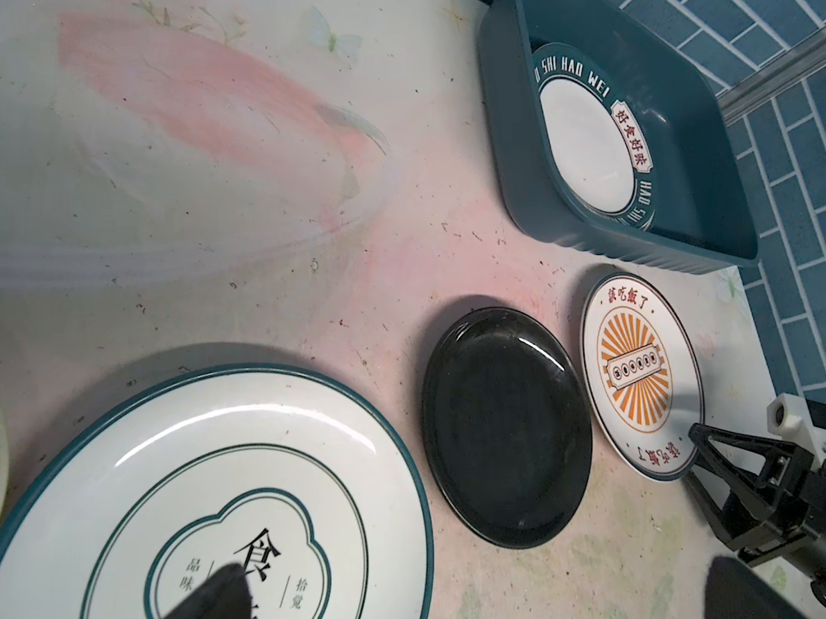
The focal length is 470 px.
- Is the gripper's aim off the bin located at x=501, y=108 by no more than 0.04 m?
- no
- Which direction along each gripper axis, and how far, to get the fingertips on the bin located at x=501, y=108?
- right 0.026 m / up 0.055 m / forward 0.356 m
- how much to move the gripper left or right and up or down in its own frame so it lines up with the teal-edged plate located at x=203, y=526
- left 0.123 m / down 0.090 m
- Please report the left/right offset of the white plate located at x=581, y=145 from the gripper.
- right 0.107 m
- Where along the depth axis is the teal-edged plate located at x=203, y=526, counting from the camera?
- 0.214 m
